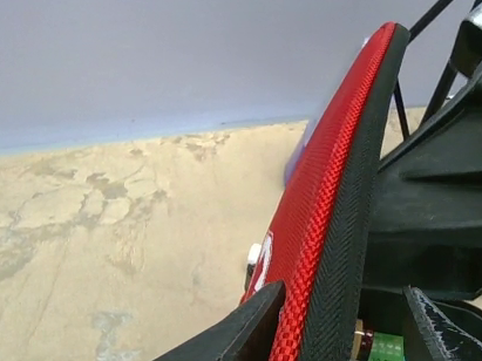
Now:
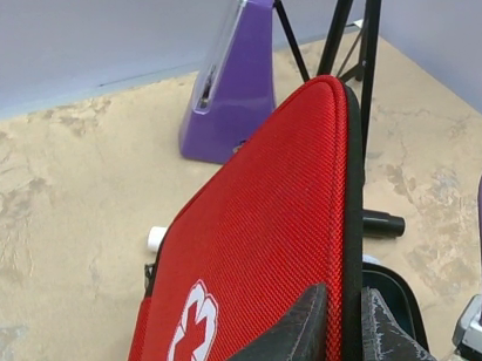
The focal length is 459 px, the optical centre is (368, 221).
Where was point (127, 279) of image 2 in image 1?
[223, 289]
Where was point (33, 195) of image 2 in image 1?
[154, 203]
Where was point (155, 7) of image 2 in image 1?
[281, 61]
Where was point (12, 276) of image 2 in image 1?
[126, 268]
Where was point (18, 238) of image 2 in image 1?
[136, 237]
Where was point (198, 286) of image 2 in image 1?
hidden
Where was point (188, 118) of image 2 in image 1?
[298, 154]
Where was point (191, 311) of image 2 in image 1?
hidden
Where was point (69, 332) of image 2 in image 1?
[166, 327]
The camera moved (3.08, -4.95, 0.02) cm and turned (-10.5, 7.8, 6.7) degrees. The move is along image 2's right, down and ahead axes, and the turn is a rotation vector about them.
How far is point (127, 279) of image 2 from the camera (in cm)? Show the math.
In image 1: (223, 289)
Lens distortion: small
Corrected for the turn = (223, 289) rotated by (10.5, -7.8, -6.7) degrees = (158, 227)
Disparity in y = 227 - 279 = -52 px
Pixels from centre = 227 - 221 = 6 px
Depth = (focal length * move down - pixels from centre * move ahead) / disparity = (459 * (-4.95) - 6 * 0.02) / (-52) = (-2272.05 - 0.12) / (-52) = -2272.17 / (-52) = 43.7 cm
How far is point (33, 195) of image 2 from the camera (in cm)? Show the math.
In image 1: (154, 203)
Lens distortion: too large to triangulate
Depth by eye ≈ 45.5 cm
